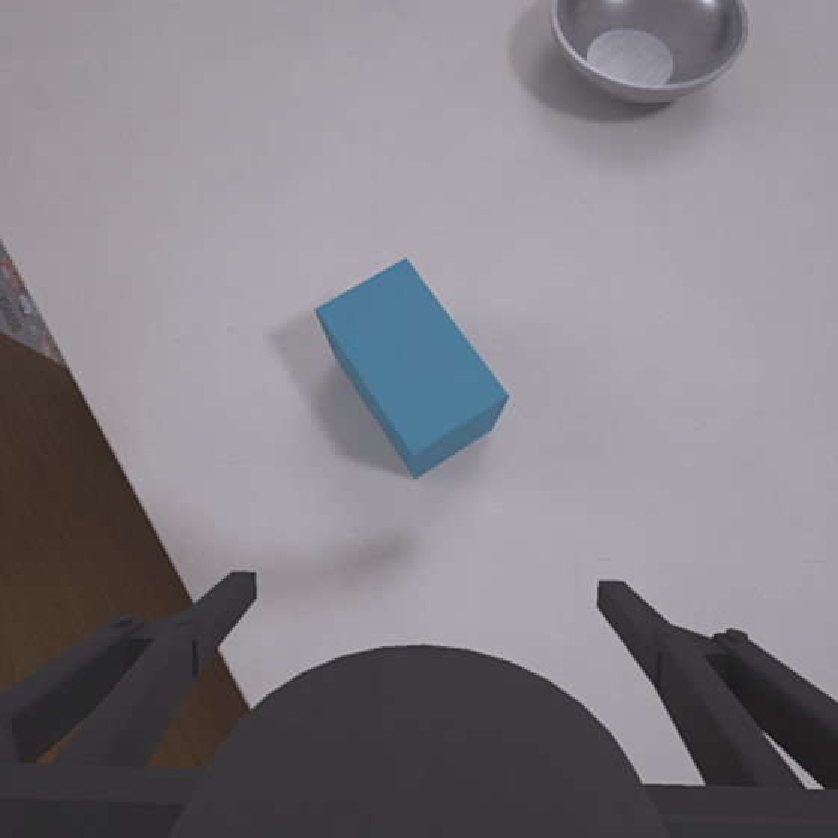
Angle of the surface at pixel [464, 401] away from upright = 90 deg
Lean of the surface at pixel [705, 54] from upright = 53 deg
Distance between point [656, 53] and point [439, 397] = 328 mm
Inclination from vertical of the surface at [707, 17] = 44 deg
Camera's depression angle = 73 deg
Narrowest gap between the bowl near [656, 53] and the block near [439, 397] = 190 mm
